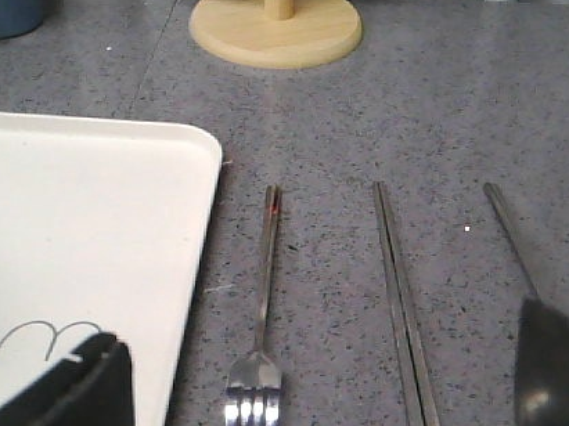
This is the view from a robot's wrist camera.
### Could you estimate how far pixel (463, 253) is from the camera?
[A] 64.6 centimetres
[B] 38.7 centimetres
B

### Please report the distance between the lens and pixel (11, 228).
[A] 21.2 centimetres
[B] 39.2 centimetres
B

### Pixel (471, 82) is how far from pixel (47, 264)?
[A] 74.9 centimetres
[B] 163.0 centimetres
[C] 34.4 centimetres
C

### Which of the two, pixel (47, 264) or pixel (506, 410), is further from the camera?
[A] pixel (506, 410)
[B] pixel (47, 264)
B

### Under 22 centimetres from the camera, pixel (471, 82)?
[A] Yes
[B] No
B

### How far into the scene is pixel (501, 194), counting from the camera?
[A] 20.7 centimetres
[B] 42.7 centimetres
[C] 14.4 centimetres
[D] 29.7 centimetres
B

### What's the spatial distance between pixel (501, 194) and pixel (506, 410)?
[A] 15.8 centimetres
[B] 25.9 centimetres
A

### How far away from the viewer does pixel (400, 147) sit?
[A] 46.4 centimetres
[B] 141.3 centimetres
[C] 67.3 centimetres
[D] 97.5 centimetres
A

